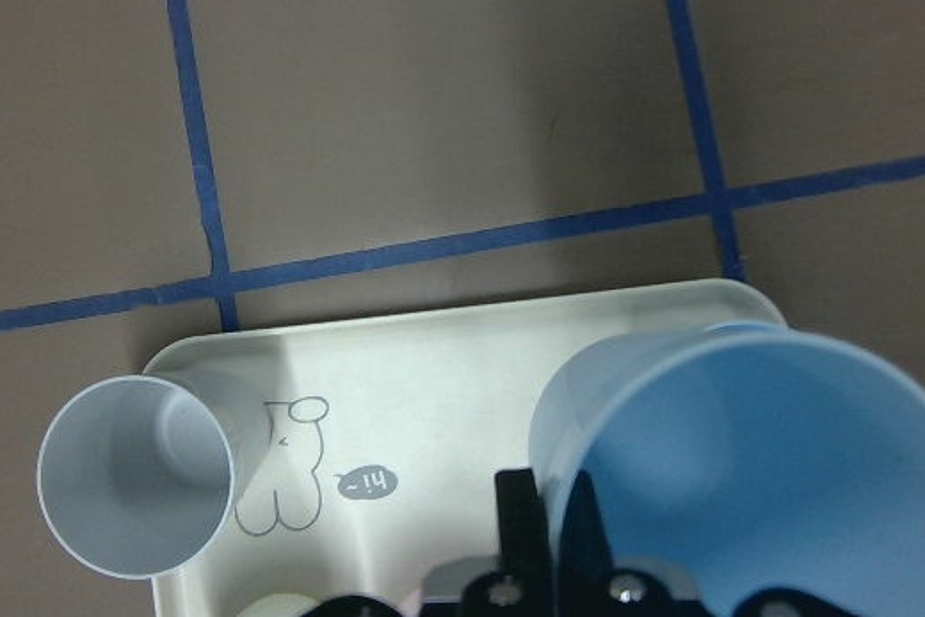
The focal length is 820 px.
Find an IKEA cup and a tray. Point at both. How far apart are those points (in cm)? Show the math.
IKEA cup: at (146, 457), depth ≈ 34.5 cm
Tray: at (399, 413), depth ≈ 36.6 cm
Gap across the image ≈ 10.5 cm
Depth gap = 36.6 − 34.5 = 2.1 cm
Distance = √(gap across the image² + depth gap²) = √(10.5² + 2.1²) = 10.7 cm
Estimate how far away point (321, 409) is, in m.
0.37
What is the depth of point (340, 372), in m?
0.37
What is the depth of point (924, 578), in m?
0.17
